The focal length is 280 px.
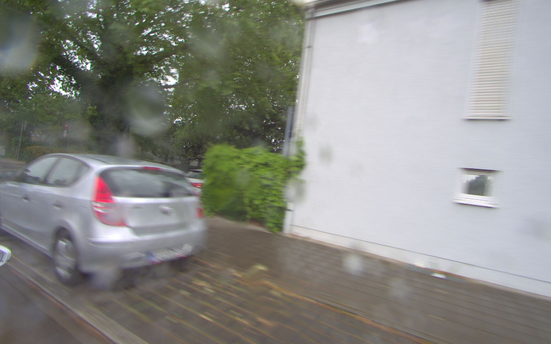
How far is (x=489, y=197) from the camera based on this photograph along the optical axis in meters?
5.31

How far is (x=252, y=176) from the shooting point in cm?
775

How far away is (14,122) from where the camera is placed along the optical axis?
24.5m

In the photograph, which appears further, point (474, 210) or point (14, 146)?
point (14, 146)

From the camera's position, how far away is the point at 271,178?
7.45 m

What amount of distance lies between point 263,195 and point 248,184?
0.54 m

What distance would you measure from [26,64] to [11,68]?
104 inches

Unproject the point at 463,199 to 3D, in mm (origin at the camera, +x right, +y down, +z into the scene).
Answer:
(3609, 360, 5482)

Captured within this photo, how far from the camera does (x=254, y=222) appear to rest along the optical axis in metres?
7.94

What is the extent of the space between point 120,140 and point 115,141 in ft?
0.94

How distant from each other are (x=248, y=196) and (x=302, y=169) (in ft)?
5.50

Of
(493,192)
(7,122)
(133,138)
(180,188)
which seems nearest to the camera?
(180,188)

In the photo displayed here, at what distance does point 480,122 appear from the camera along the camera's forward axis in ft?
17.6

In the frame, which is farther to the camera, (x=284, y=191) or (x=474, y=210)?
(x=284, y=191)

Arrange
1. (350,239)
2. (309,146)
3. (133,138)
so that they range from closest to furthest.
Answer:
(350,239) < (309,146) < (133,138)

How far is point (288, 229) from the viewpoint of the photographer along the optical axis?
719 centimetres

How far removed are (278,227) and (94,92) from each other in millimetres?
12086

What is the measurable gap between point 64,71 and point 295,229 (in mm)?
13315

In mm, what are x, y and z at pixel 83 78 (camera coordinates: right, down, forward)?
(-9202, -4613, 13464)

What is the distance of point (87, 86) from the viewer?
13.4 metres

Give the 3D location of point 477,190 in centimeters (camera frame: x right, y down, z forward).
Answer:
(384, 20, 542)

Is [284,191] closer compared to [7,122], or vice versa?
[284,191]

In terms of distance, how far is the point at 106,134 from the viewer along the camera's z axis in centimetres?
1414
